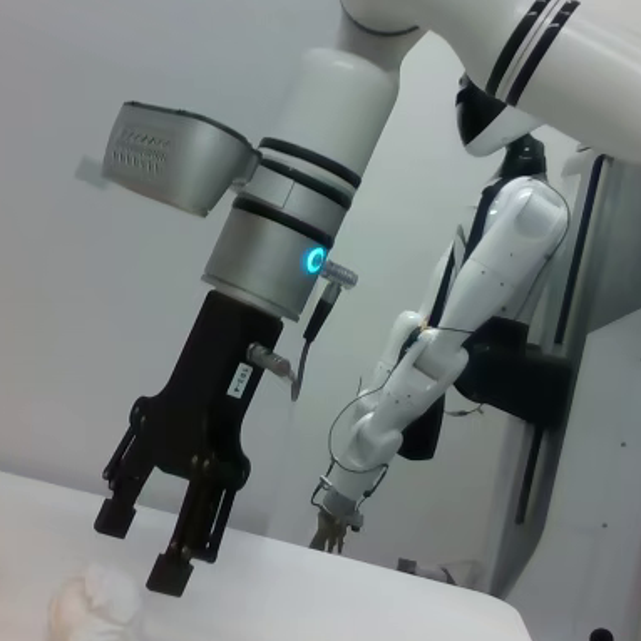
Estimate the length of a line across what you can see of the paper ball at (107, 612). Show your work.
Real span ≈ 4.7 cm
Endpoints: (51, 612), (139, 612)
Span in the image = 139 − 51 = 88 px
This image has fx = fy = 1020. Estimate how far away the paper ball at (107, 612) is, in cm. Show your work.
Distance from the camera = focal length × real span / span in the image = 1020 × 4.7 / 88 = 54.5 cm
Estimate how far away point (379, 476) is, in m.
1.819
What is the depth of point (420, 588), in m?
0.734
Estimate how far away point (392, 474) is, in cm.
220.6
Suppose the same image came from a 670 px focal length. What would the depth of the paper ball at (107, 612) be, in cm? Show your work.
Distance from the camera = focal length × real span / span in the image = 670 × 4.7 / 88 = 35.8 cm
